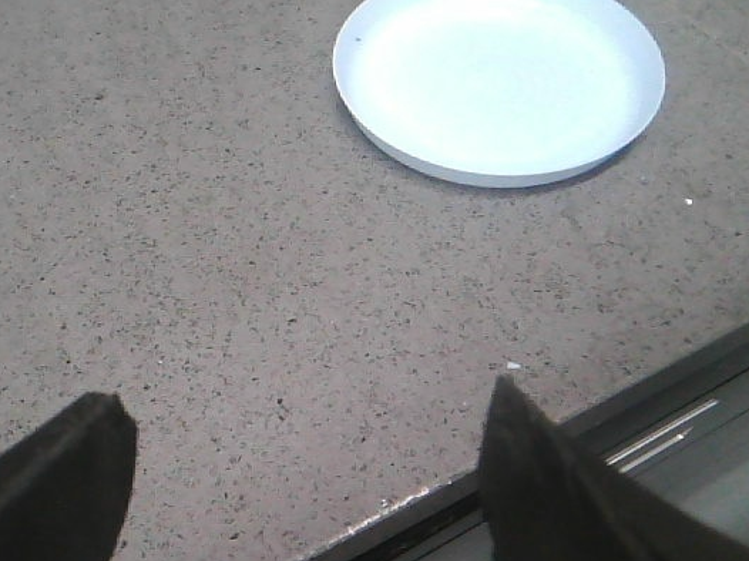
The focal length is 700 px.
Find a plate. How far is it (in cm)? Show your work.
Location: (487, 81)
Edges: (336, 81), (664, 81)
Apparent size = 664 - 336 = 328 px
Actual size ≈ 17.8 cm
Depth = focal length · actual size / apparent size = 700 · 17.8 / 328 = 38.0 cm
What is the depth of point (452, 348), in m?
0.316
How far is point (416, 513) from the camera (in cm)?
28.5
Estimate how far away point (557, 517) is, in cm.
9.1
